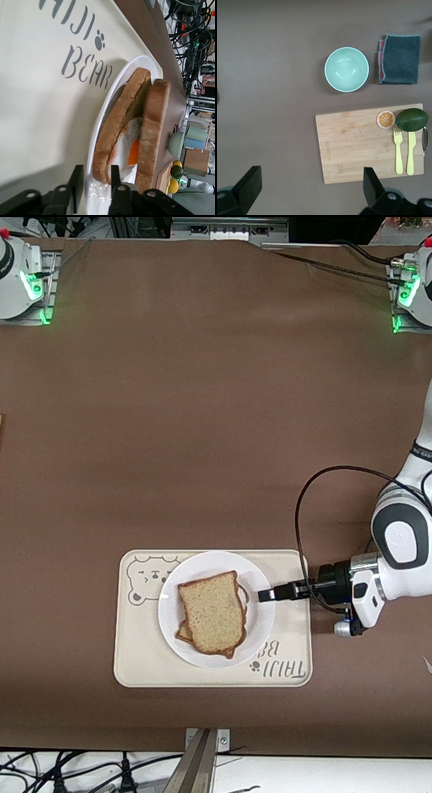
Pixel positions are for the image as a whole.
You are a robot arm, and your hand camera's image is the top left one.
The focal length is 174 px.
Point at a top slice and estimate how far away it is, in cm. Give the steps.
Position in the image: (153, 126)
Edges: (140, 134), (160, 138)
Apparent size = √((160 - 140)² + (138 - 134)²) = 20 px
Actual size ≈ 1.9 cm
Distance from the camera = focal length × actual size / apparent size = 174 × 1.9 / 20 = 16.5 cm
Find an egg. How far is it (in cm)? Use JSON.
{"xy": [126, 143], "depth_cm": 19.8}
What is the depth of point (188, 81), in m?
1.021
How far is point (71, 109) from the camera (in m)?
0.158
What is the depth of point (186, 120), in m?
1.064
